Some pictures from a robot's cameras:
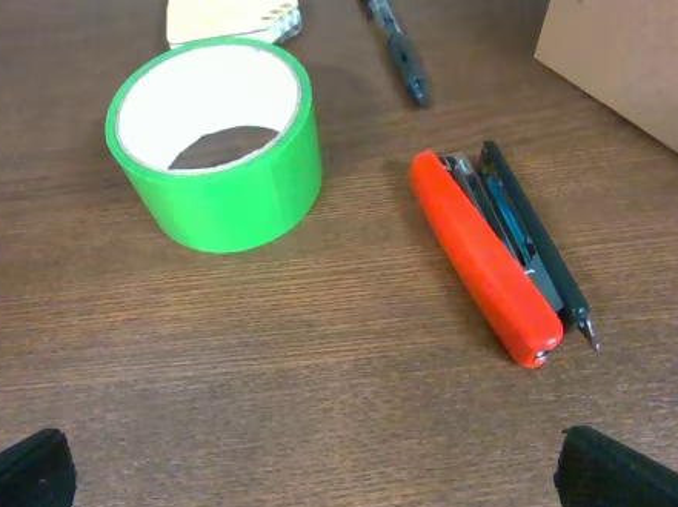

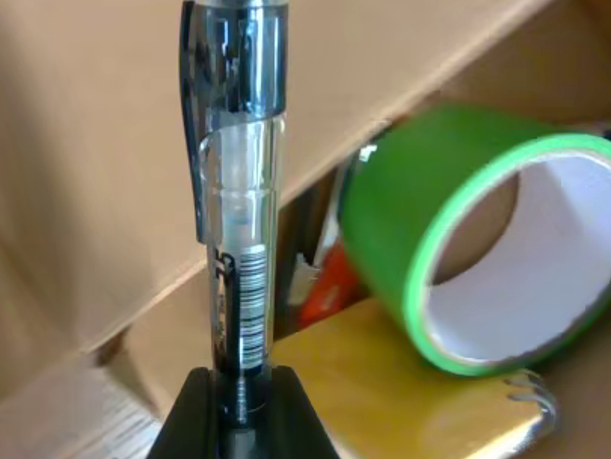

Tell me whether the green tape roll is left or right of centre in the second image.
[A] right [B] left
A
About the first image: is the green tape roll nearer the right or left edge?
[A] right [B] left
B
